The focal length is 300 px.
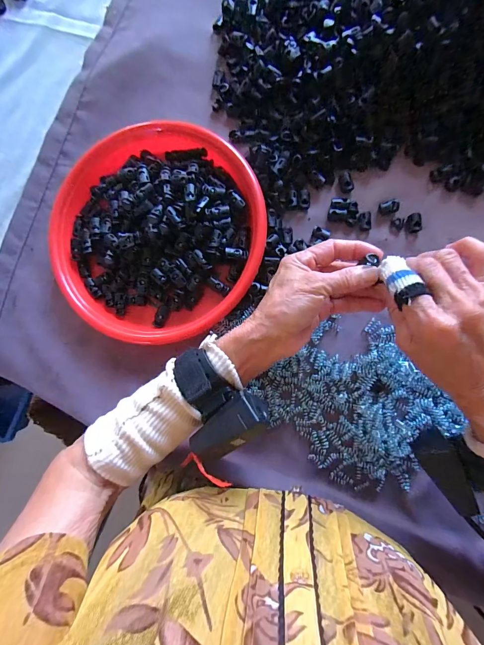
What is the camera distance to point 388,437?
319mm

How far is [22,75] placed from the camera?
0.417 meters

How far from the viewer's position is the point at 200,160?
364 millimetres

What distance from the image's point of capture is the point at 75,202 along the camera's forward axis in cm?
37.1

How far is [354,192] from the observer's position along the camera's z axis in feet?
1.139

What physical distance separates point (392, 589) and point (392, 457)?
0.440 ft

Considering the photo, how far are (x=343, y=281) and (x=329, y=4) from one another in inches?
12.16

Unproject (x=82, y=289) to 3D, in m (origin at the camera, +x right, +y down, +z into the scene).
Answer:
(-0.196, -0.041, 0.372)

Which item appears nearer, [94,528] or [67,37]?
[94,528]

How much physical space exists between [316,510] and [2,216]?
518 millimetres

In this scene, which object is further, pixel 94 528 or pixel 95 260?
pixel 95 260

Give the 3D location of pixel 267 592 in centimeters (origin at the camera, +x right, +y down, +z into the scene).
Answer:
(1.6, 17.4, 19.4)

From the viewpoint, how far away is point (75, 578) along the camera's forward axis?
0.612ft

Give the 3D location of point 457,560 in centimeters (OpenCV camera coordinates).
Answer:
(21.6, 23.9, 30.2)

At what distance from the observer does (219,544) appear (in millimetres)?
218

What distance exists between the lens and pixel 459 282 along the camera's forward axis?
220mm

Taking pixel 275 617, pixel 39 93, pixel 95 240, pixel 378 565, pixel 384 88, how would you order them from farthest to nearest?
pixel 39 93, pixel 95 240, pixel 384 88, pixel 378 565, pixel 275 617

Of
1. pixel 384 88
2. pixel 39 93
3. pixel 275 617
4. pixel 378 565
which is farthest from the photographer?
pixel 39 93

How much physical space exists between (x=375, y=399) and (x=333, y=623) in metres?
0.196

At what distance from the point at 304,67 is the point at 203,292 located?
10.37 inches

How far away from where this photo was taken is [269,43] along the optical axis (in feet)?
1.109

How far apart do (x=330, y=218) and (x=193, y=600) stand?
13.95 inches

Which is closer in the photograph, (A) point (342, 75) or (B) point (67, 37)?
(A) point (342, 75)
